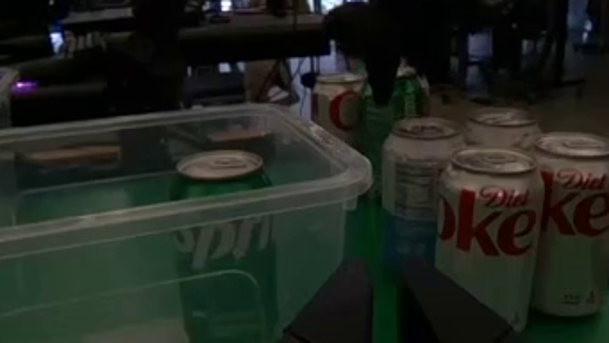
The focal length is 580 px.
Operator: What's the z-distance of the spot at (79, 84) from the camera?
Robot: approx. 1.027 m
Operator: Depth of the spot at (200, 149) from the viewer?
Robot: approx. 0.421 m
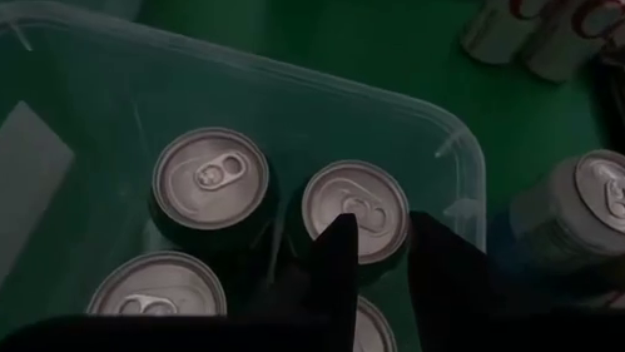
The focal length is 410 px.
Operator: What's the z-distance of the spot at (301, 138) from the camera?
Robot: approx. 0.243 m
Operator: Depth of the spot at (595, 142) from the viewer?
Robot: approx. 0.405 m
